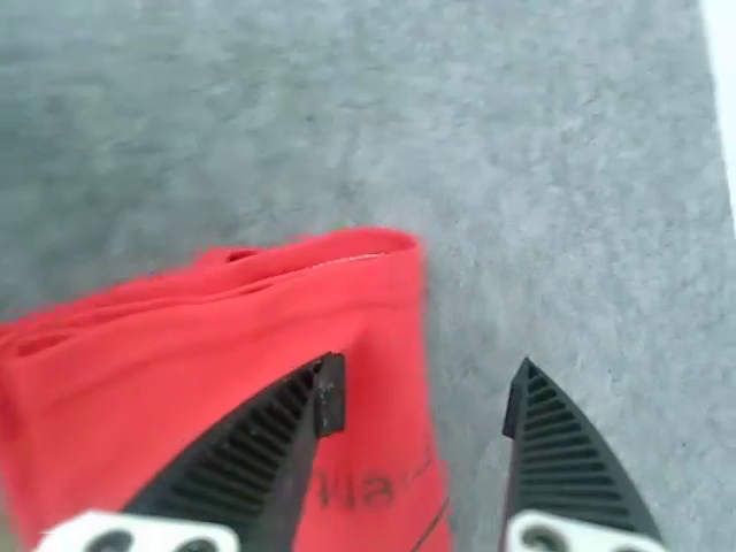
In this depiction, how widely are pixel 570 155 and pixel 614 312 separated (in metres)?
0.082

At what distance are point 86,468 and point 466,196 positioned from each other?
0.559ft

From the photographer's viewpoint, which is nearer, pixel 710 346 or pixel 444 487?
pixel 444 487

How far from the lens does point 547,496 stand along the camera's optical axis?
3.30 inches

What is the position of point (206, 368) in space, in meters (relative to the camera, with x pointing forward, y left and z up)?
(0.169, 0.056, -0.030)

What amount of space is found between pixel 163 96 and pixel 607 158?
197mm

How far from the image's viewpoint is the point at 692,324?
283mm

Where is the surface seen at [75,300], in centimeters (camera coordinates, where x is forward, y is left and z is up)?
(17.0, 9.9, -0.8)

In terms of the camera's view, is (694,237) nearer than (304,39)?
No

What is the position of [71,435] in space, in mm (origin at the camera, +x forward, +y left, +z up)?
(157, 93, -48)

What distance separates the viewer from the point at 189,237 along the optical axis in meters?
0.184

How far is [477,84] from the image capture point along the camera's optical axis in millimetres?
220

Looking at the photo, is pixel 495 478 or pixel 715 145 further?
pixel 715 145

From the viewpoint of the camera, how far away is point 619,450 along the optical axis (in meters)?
0.272

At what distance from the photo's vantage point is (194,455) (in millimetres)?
89

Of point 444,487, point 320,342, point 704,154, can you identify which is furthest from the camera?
point 704,154

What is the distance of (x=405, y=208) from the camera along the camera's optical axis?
0.213 m

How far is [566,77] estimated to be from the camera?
0.237 metres

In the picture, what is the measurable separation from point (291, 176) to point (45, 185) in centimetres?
8.0

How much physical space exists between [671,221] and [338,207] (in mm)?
180

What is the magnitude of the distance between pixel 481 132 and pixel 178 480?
0.608ft

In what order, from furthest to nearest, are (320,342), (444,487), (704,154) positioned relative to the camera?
(704,154) → (444,487) → (320,342)

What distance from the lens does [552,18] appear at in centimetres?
23.1
